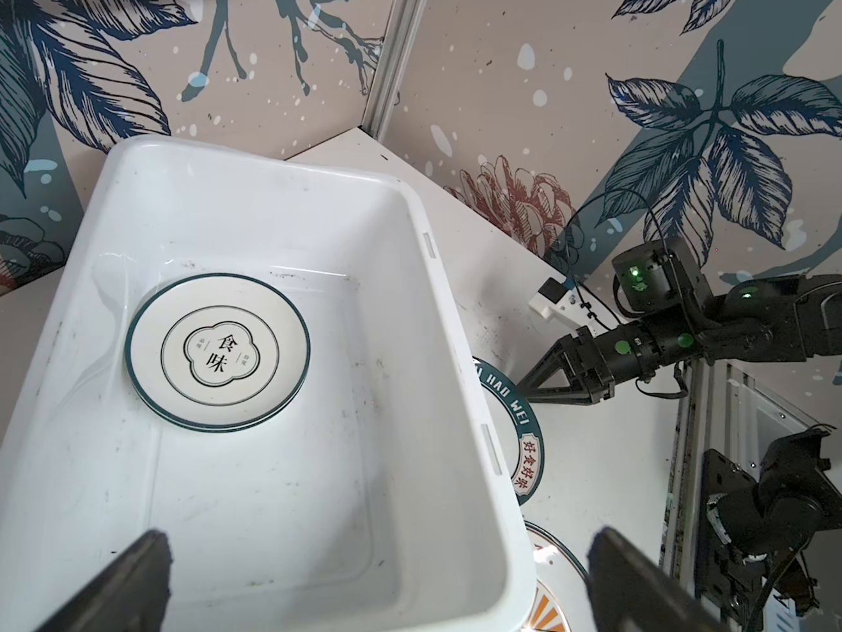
Looking at the image, does the white plastic bin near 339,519 sit to the right of the end effector?
Answer: No.
Looking at the image, does the white plate near 216,346 sit to the right of the end effector?
Answer: No.
If the gripper moves 0.4 meters in the direction it points, is it still short of the white plate near 216,346, or not?
Answer: No.
